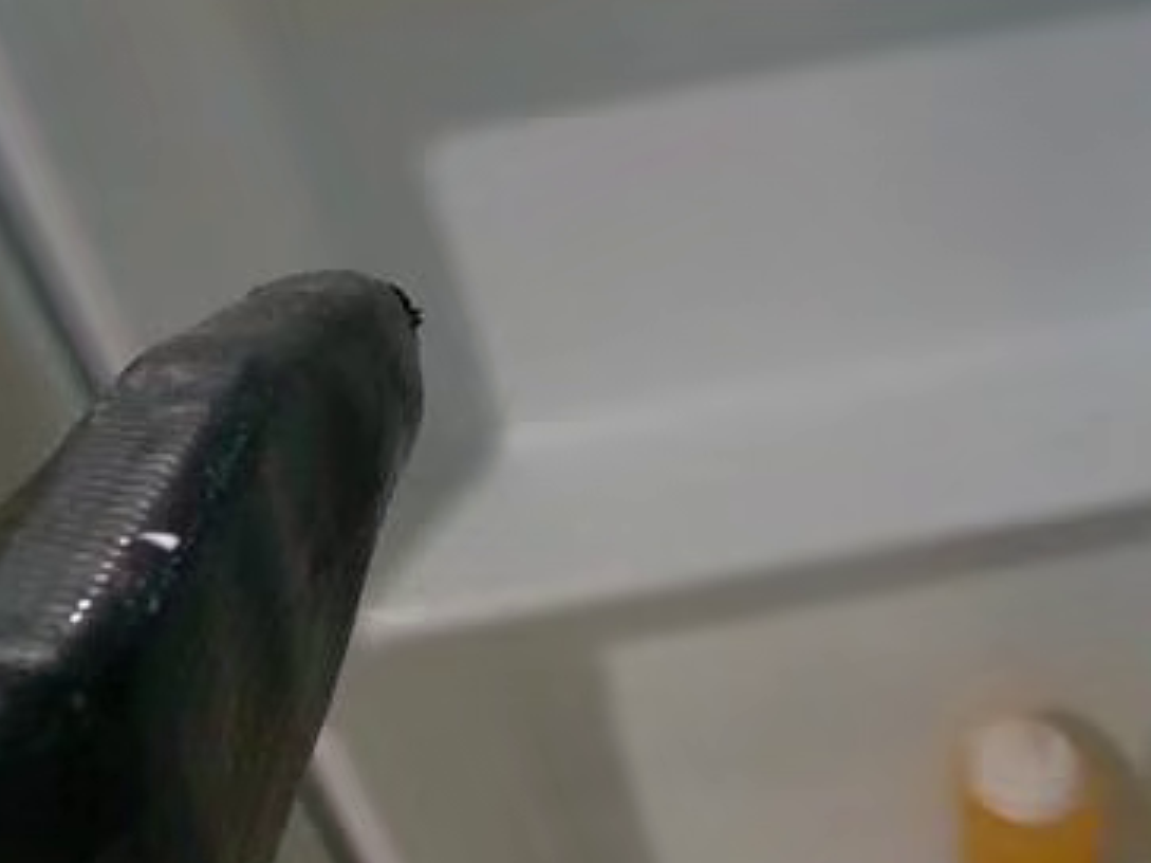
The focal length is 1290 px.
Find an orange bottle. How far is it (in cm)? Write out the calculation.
Position in the image: (1028, 785)
Endpoints: (962, 831), (1101, 831)
Span in the image = 1101 − 962 = 139 px
Physical span ≈ 5.6 cm
Distance = focal length × physical span / span in the image = 1290 × 5.6 / 139 = 52.0 cm
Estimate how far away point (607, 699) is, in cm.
50.2
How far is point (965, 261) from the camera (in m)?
0.399
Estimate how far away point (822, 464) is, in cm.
40.6
